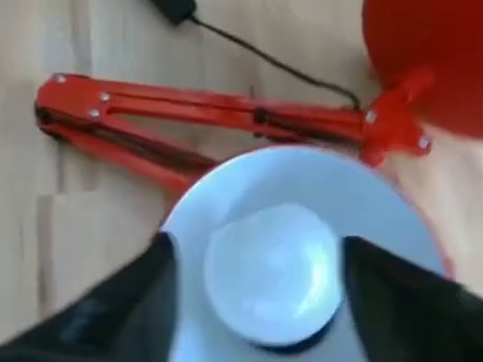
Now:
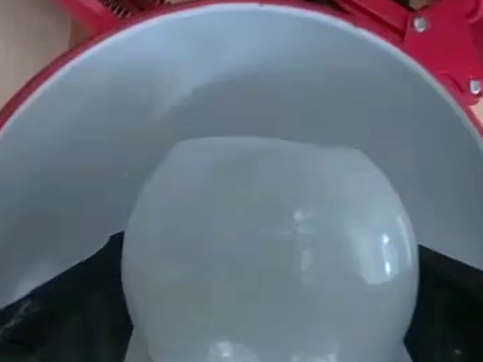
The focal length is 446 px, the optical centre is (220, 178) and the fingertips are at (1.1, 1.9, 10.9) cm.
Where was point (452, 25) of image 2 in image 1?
[392, 110]
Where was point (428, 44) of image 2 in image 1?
[380, 127]
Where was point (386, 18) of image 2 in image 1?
[346, 122]
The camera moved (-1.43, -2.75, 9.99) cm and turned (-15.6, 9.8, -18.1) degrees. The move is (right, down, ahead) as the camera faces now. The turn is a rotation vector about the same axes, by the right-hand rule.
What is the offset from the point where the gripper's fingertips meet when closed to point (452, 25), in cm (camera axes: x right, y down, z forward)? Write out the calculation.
Same point in image 1: (392, 110)
Lens distortion: small
With the camera's turn undone = (392, 110) rotated by (15.6, -9.8, 18.1) degrees = (349, 34)
Shift in x = 349 - 452 = -103 px
Pixels from centre = 349 - 220 = 129 px
Depth = (focal length * move right - pixels from centre * move ahead) / shift = (446 * (-1.43) - 129 * 9.99) / (-103) = (-637.78 - 1288.71) / (-103) = -1926.49 / (-103) = 18.7 cm
Right of the camera = (x - centre x) * depth / focal length = (452 - 220) * 18.7 / 446 = 9.7 cm
Down from the camera = (y - centre y) * depth / focal length = (25 - 178) * 18.7 / 446 = -6.4 cm
From the fingertips = (right, down, depth) - fingertips = (9.7, -6.4, 18.7) - (1.1, 1.9, 10.9) = (8.6, -8.3, 7.8) cm
Would closing now pinch that exact spot? no
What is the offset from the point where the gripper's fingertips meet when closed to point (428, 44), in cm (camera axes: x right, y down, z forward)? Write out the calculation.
Same point in image 1: (380, 127)
Lens distortion: small
With the camera's turn undone = (380, 127) rotated by (15.6, -9.8, 18.1) degrees = (332, 47)
Shift in x = 332 - 428 = -96 px
Pixels from centre = 332 - 220 = 112 px
Depth = (focal length * move right - pixels from centre * move ahead) / shift = (446 * (-1.43) - 112 * 9.99) / (-96) = (-637.78 - 1118.88) / (-96) = -1756.66 / (-96) = 18.3 cm
Right of the camera = (x - centre x) * depth / focal length = (428 - 220) * 18.3 / 446 = 8.5 cm
Down from the camera = (y - centre y) * depth / focal length = (44 - 178) * 18.3 / 446 = -5.5 cm
From the fingertips = (right, down, depth) - fingertips = (8.5, -5.5, 18.3) - (1.1, 1.9, 10.9) = (7.4, -7.4, 7.4) cm
Would closing now pinch that exact spot? no
